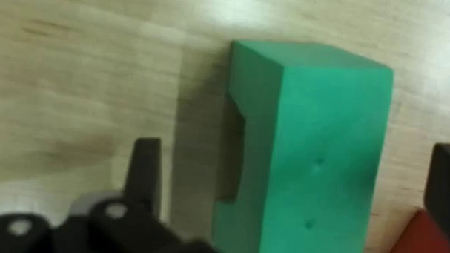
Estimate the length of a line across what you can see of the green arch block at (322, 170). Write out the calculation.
Physical size ≈ 3.9 cm
Opposite edges: (241, 161), (375, 176)
Apparent size = √((375 - 241)² + (176 - 161)²) = 135 px
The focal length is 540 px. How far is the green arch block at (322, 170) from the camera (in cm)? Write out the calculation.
Depth = focal length × physical size / apparent size = 540 × 3.9 / 135 = 15.6 cm
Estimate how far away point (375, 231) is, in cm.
22.4
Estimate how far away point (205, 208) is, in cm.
19.4
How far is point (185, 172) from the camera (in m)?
0.187
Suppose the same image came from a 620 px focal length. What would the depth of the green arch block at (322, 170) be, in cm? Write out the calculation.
Depth = focal length × physical size / apparent size = 620 × 3.9 / 135 = 17.9 cm
